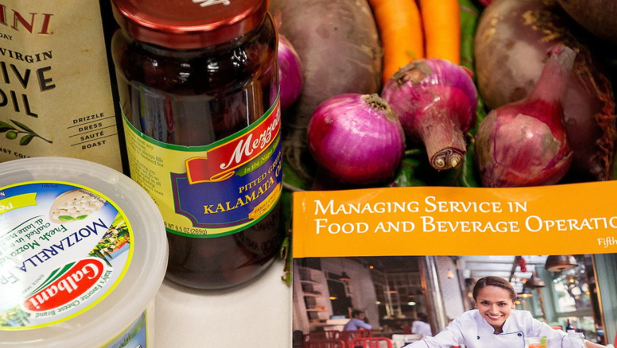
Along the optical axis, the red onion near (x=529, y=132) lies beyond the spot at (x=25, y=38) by 71 mm.
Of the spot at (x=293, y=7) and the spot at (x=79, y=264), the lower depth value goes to the spot at (x=79, y=264).
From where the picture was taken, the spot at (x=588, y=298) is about 447 mm away.
